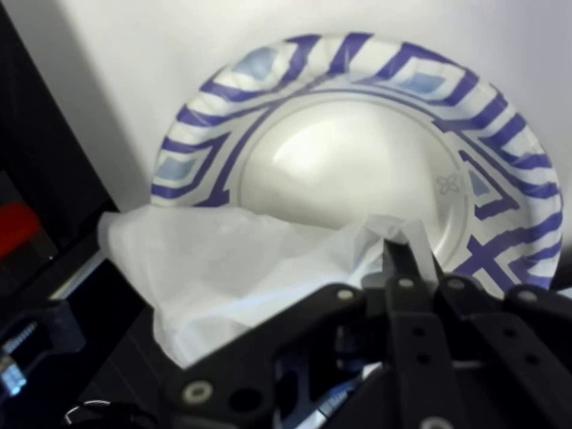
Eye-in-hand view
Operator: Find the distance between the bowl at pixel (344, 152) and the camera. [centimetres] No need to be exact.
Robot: 18 cm
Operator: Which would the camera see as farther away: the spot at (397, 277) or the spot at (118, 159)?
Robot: the spot at (118, 159)
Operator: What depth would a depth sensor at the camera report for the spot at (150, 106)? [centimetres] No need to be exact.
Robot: 19 cm
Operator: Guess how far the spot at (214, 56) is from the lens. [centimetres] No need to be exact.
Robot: 17 cm
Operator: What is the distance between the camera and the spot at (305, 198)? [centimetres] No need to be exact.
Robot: 19 cm
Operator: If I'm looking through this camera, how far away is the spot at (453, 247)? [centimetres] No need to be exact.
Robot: 18 cm
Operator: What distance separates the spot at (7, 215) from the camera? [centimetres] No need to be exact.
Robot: 25 cm
